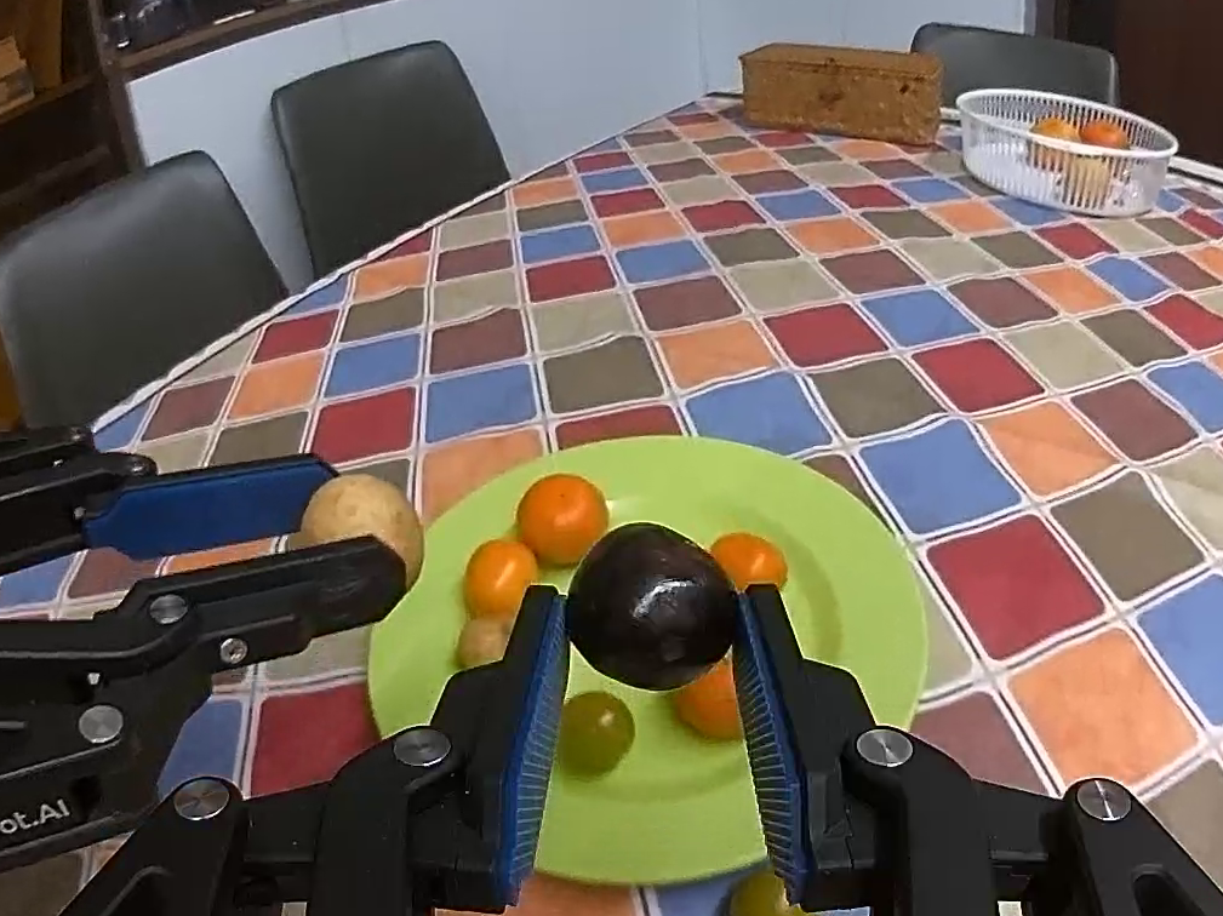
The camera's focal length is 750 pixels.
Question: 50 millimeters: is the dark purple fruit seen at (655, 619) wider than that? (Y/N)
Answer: N.

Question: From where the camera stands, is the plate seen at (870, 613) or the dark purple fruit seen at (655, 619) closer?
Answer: The dark purple fruit.

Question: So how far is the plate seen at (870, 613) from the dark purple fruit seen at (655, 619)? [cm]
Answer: 18.8 centimeters.

